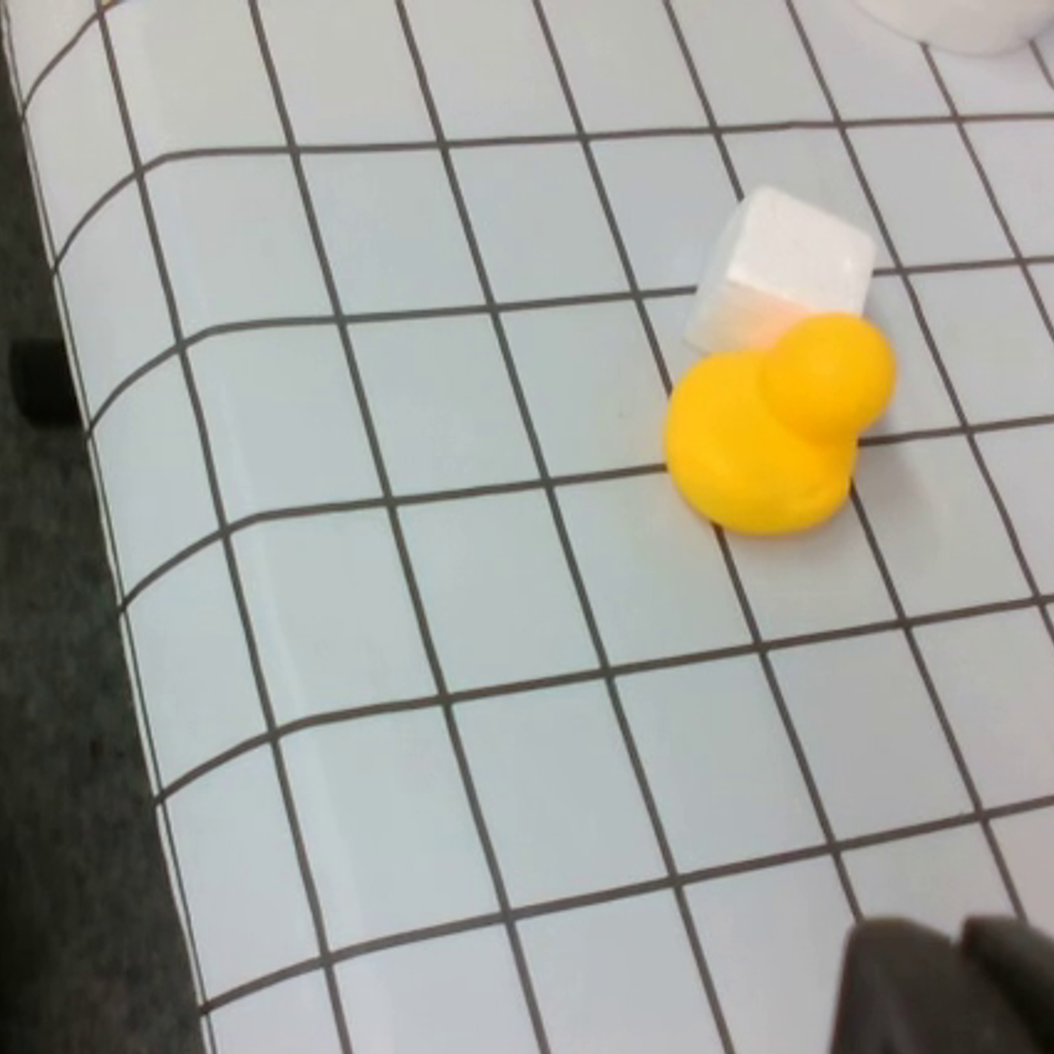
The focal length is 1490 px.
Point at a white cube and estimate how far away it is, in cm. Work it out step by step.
Position in the image: (787, 261)
Edges: (759, 348), (818, 208)
Size in pixels = √((818 - 759)² + (348 - 208)²) = 152 px
Real size ≈ 3.7 cm
Distance from the camera = focal length × real size / size in pixels = 1490 × 3.7 / 152 = 36.3 cm
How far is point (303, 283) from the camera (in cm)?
38.4
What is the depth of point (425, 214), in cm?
40.1
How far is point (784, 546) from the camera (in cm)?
38.8
